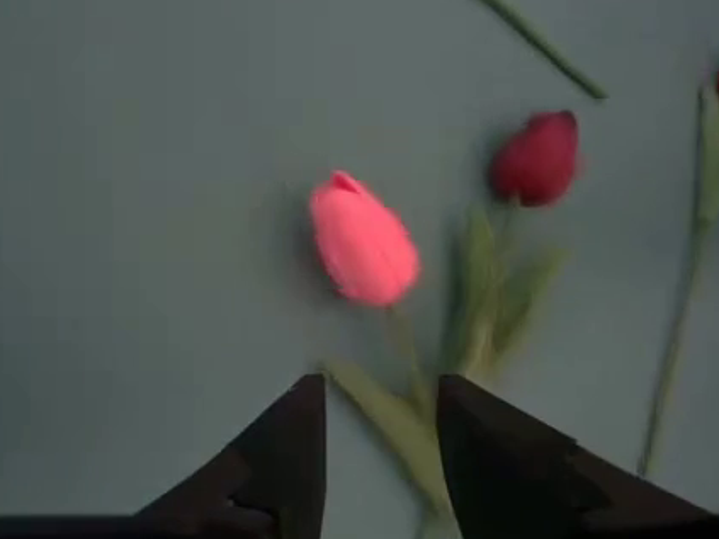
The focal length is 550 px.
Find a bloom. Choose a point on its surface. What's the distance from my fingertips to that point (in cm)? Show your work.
Where the fingertips would meet: pixel (384, 397), depth ≈ 11.0 cm
Bloom: pixel (369, 254), depth ≈ 18.6 cm
Forward = object depth - fingertip depth = 18.6 - 11.0 = 7.6 cm
Right of the fingertips ≈ 0.2 cm
Down from the fingertips ≈ -3.5 cm
Straight-line distance = √(forward² + right² + down²) = √(7.6² + 0.2² + (-3.5)²) = 8.4 cm
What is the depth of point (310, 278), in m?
0.204
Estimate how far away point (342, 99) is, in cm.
21.2
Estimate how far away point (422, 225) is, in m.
0.237
